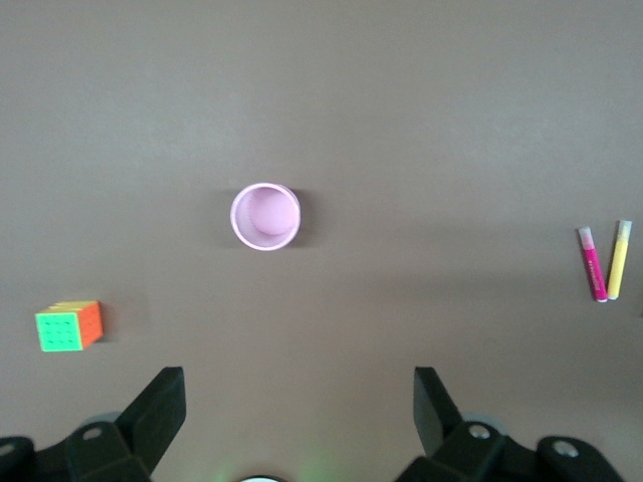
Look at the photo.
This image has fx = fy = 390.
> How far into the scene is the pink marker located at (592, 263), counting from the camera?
The depth is 24.6 inches.
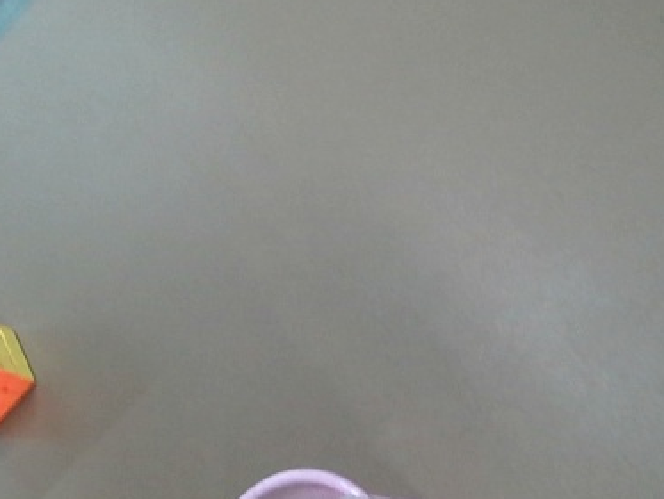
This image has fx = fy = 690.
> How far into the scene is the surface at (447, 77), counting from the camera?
The depth is 17.0 inches.
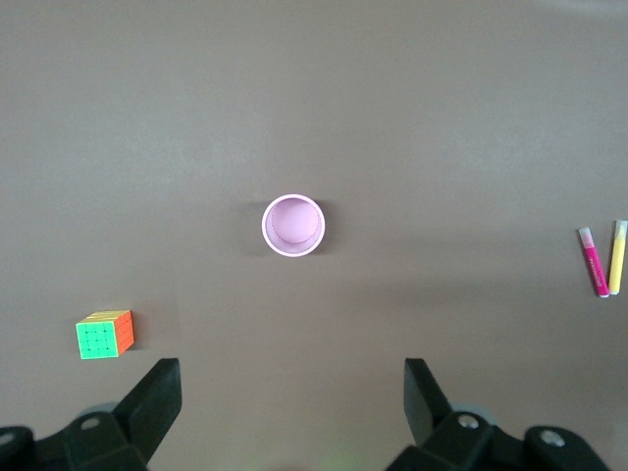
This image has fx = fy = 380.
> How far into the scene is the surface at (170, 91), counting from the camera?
The depth is 23.8 inches.
